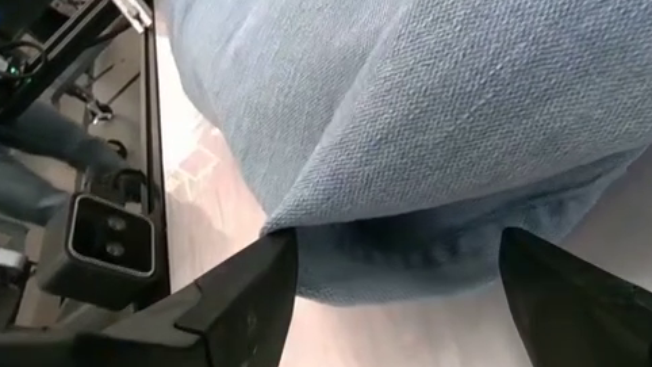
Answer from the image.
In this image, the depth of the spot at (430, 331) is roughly 14.8 centimeters.
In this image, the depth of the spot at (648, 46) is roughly 6.7 centimeters.
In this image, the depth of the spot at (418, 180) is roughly 8.5 centimeters.
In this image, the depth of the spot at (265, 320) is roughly 8.1 centimeters.
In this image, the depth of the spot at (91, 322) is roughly 24.4 centimeters.
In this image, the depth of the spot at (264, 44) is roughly 13.5 centimeters.
